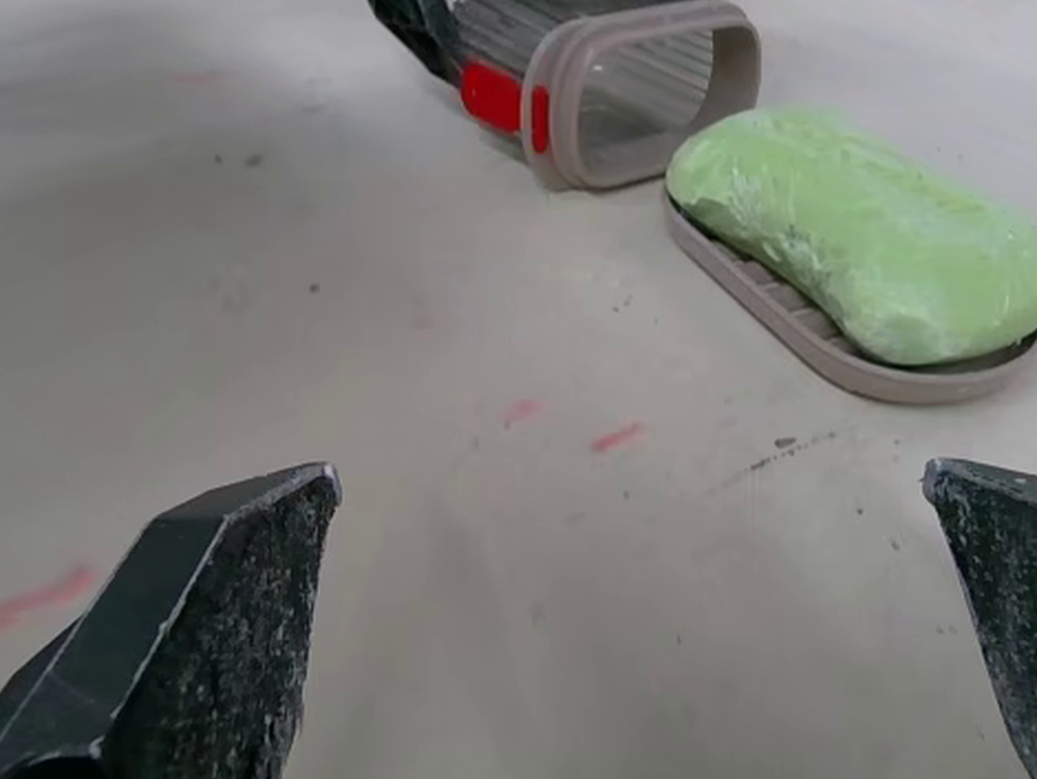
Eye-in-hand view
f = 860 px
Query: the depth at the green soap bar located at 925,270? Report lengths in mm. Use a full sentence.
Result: Looking through the camera, the green soap bar located at 925,270 is about 164 millimeters away.
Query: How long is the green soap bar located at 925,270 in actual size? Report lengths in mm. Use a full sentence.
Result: The longest side of the green soap bar located at 925,270 is approximately 89 millimeters.
